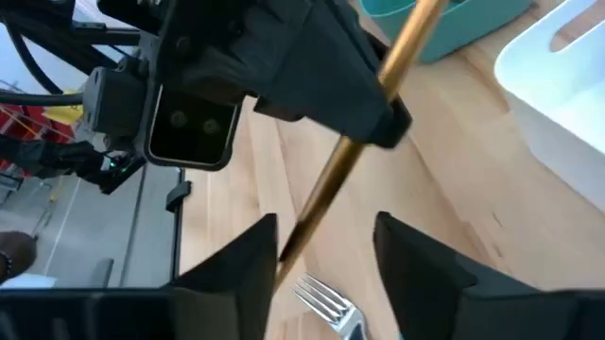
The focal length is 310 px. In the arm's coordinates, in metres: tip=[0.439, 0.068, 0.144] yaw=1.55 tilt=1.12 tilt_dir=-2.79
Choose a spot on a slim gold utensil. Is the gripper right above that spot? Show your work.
Slim gold utensil: at (337, 168)
Where the gripper would land: (330, 224)
Error right in the image ~ 0.018 m
Error up in the image ~ 0.002 m
Image right, in the arm's axes = (cos(yaw), sin(yaw)) = (cos(1.55), sin(1.55)) = (0.021, 1.000)
Image up, in the arm's axes = (-sin(yaw), cos(yaw)) = (-1.000, 0.021)
Move = error right * image right + error up * image up = 0.018 * (0.021, 1.000) + 0.002 * (-1.000, 0.021) = (-0.002, 0.018) m
New position = tip + move = (0.439, 0.068) + (-0.002, 0.018) = (0.437, 0.086) m
Distance to move = sqrt((-0.002)**2 + 0.018**2) = 0.018 m
Lined up (within 0.02 m)? 0.018 < 0.02, so yes
